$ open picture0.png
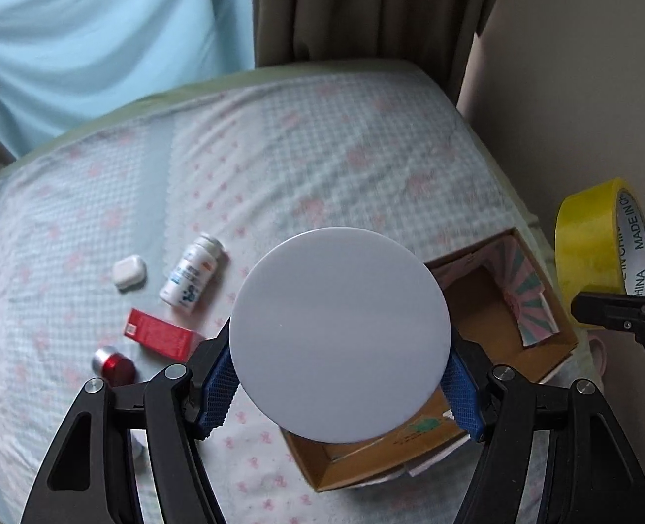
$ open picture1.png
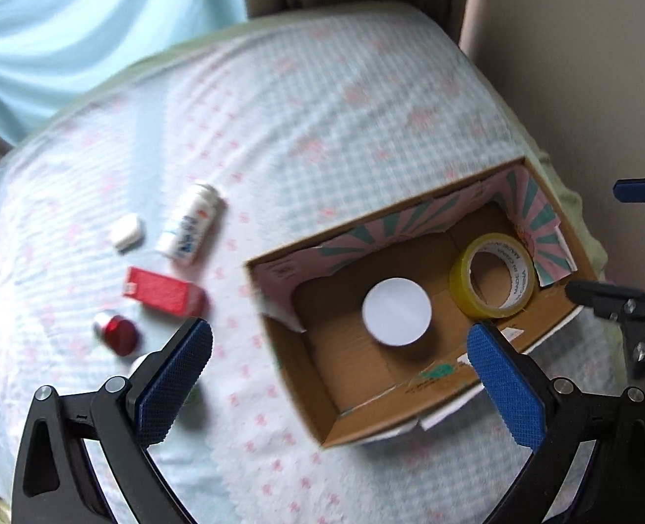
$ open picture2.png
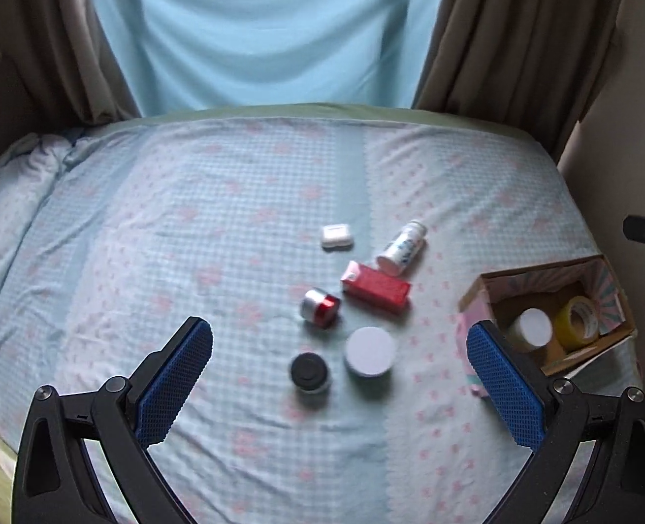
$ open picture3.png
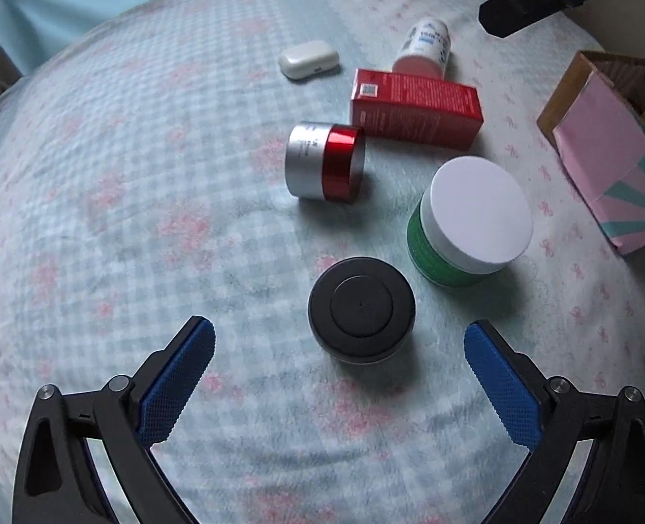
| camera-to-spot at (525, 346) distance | 166mm. |
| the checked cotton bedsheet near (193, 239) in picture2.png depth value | 543mm. |
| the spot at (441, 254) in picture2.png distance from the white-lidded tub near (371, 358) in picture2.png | 249mm. |
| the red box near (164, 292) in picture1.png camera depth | 323mm. |
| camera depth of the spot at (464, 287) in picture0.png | 375mm. |
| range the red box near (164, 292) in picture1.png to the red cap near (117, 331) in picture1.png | 90mm. |
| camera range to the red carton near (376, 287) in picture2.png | 458mm. |
